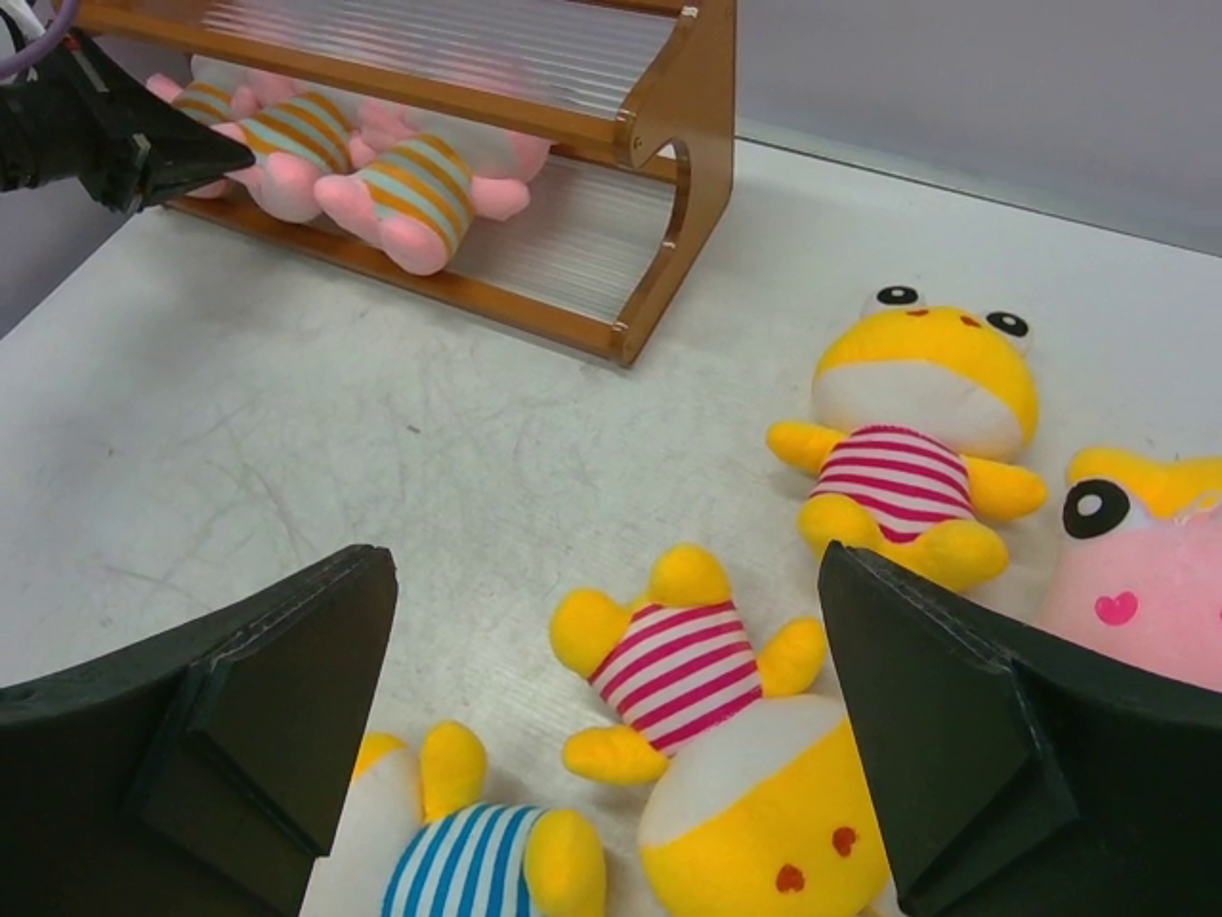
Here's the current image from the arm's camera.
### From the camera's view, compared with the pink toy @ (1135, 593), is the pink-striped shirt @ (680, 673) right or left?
left

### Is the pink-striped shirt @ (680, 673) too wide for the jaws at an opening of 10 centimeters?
No

